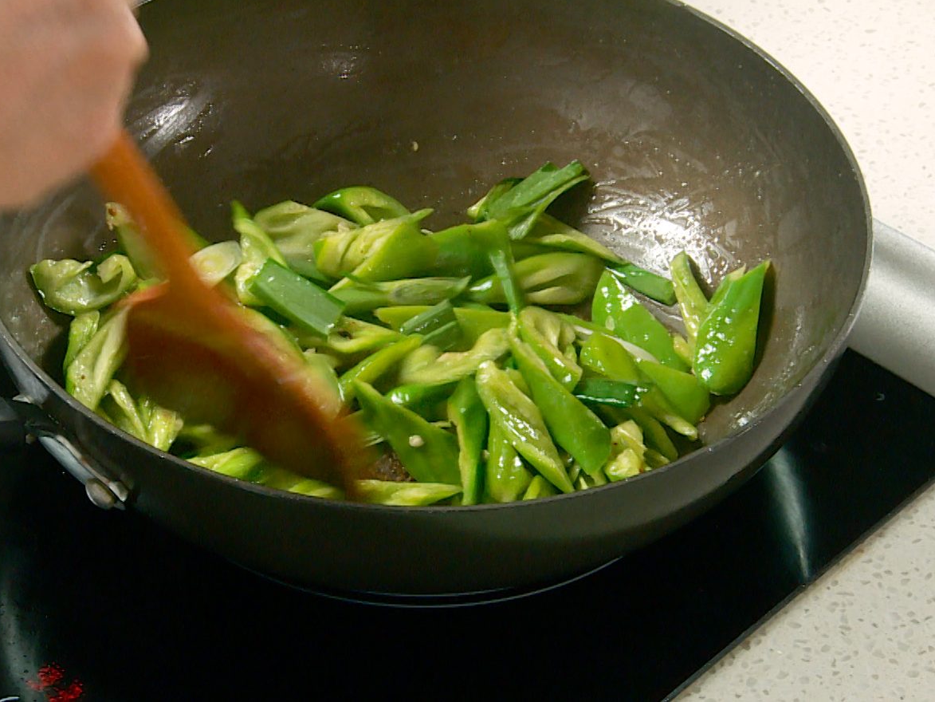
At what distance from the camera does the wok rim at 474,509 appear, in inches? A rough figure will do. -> Around 21 in.
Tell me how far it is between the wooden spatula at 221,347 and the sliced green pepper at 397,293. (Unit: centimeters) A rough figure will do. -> Around 12 cm.
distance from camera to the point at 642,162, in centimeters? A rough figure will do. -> Around 78 cm.
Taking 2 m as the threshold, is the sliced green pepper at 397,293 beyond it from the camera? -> No.
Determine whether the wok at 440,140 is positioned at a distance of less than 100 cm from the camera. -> Yes.
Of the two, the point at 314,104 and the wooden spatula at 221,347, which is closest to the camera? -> The wooden spatula at 221,347.
